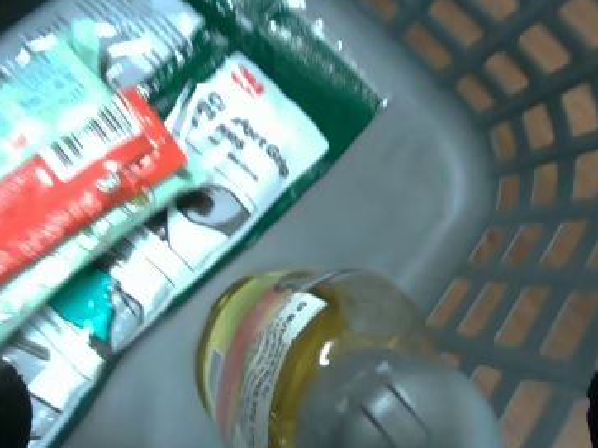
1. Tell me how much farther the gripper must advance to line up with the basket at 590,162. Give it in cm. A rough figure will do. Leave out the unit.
13
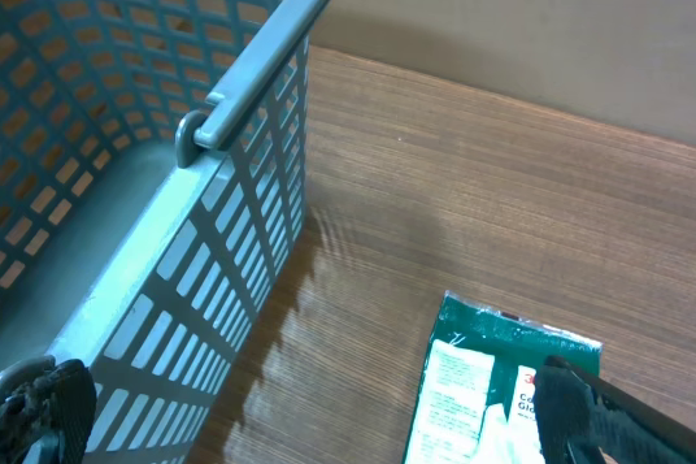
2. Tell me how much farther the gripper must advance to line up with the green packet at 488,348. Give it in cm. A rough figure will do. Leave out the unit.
21
